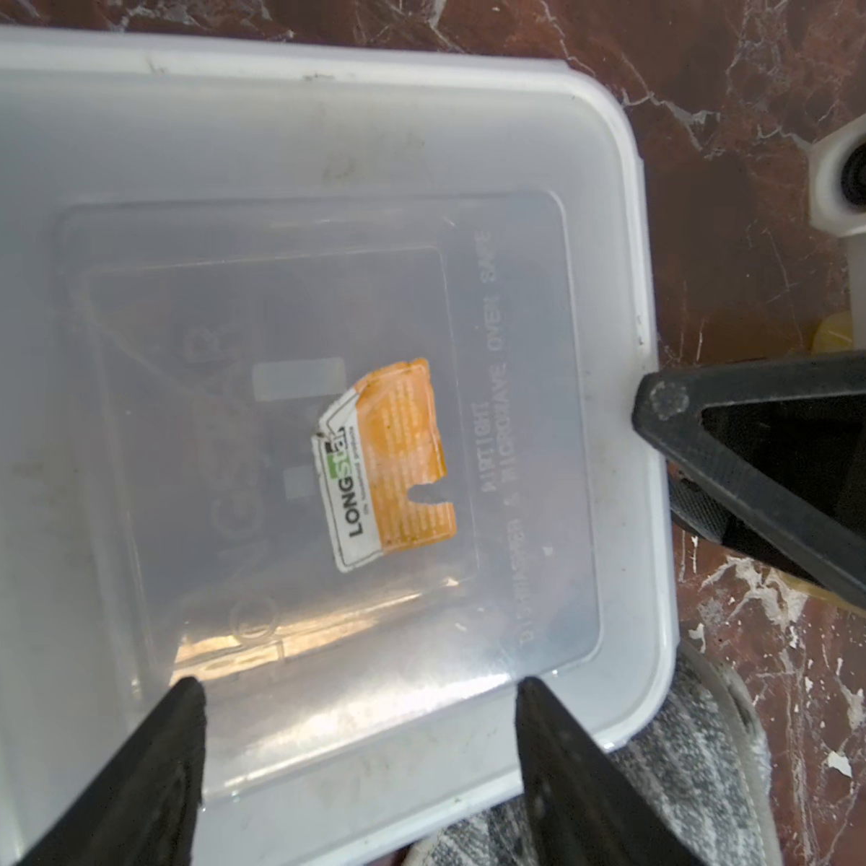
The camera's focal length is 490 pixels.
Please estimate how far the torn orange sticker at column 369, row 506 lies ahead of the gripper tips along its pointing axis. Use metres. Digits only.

0.057

